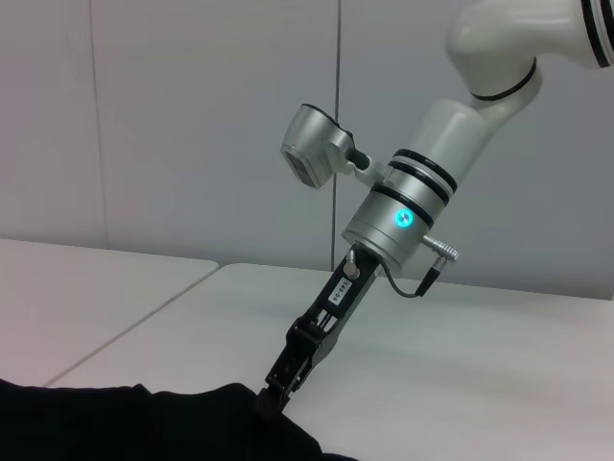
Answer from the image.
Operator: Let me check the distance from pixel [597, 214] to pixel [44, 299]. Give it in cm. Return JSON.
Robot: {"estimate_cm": 69.4}
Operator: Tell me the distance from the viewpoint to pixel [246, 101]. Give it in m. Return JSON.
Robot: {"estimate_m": 0.823}
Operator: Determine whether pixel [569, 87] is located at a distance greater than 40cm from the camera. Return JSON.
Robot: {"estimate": true}
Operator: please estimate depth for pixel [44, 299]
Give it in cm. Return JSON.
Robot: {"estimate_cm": 72.0}
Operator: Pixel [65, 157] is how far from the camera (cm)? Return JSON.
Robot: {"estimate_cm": 91.8}
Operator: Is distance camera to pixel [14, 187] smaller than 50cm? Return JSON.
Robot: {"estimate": false}
